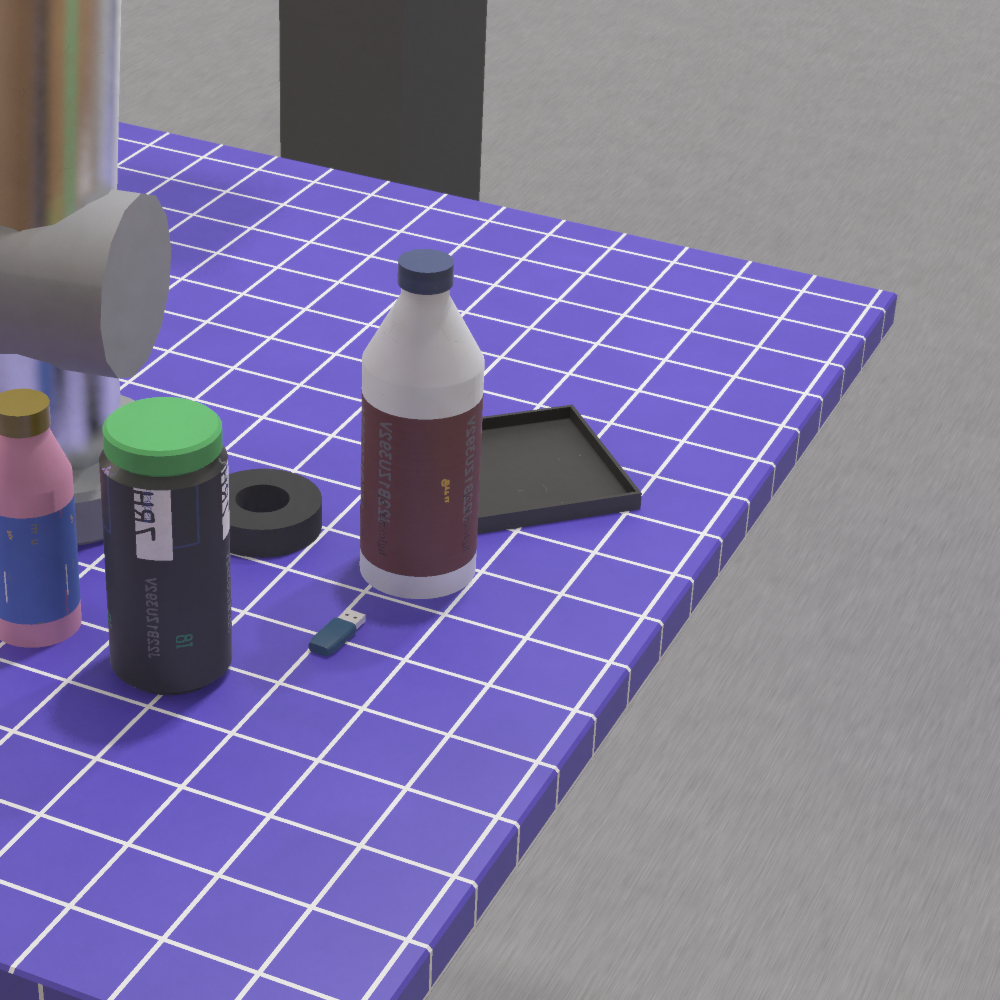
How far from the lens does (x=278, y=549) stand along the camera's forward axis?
1329 millimetres

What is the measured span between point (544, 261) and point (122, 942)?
30.42 inches

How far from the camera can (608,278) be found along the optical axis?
1670mm

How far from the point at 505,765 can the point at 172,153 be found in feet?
2.70

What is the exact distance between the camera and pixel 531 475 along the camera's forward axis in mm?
1417

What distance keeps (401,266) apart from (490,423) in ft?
0.84

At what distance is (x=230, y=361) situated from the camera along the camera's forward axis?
1.54 meters

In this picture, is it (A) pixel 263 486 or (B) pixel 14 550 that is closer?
(B) pixel 14 550

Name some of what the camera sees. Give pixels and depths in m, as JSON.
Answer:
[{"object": "tray", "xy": [547, 471], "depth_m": 1.422}, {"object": "plug", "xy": [336, 632], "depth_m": 1.255}]

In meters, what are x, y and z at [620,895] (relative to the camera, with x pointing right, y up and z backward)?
(0.130, -0.428, -2.490)

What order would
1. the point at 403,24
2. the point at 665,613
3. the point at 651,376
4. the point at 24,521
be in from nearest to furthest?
the point at 24,521, the point at 665,613, the point at 651,376, the point at 403,24

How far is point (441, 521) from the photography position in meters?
1.28

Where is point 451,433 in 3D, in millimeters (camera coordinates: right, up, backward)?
(-26, 36, -1249)

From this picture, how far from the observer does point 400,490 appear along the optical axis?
1.26 meters

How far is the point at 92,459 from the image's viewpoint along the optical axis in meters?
1.34

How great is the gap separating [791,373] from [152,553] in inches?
21.82

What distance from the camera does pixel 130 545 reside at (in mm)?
1160

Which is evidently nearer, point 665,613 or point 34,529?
point 34,529
